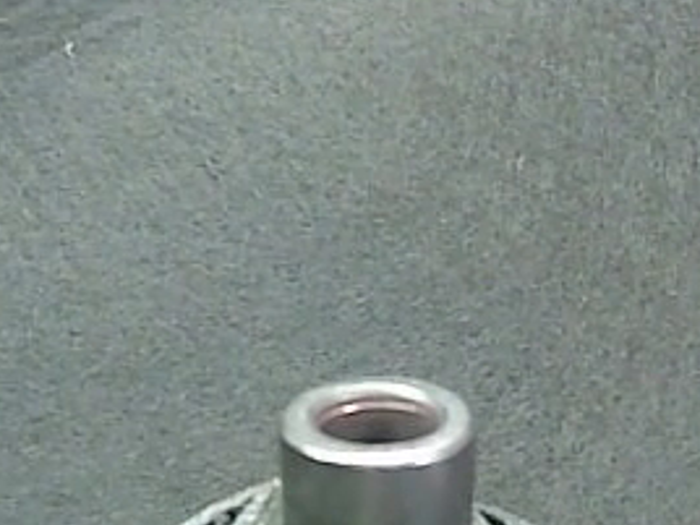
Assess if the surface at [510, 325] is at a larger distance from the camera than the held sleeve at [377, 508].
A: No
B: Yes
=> B
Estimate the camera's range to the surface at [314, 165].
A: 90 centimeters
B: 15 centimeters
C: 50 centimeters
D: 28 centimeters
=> D
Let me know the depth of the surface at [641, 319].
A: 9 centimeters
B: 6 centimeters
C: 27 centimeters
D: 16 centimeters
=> C
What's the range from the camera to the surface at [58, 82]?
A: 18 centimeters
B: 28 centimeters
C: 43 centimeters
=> B
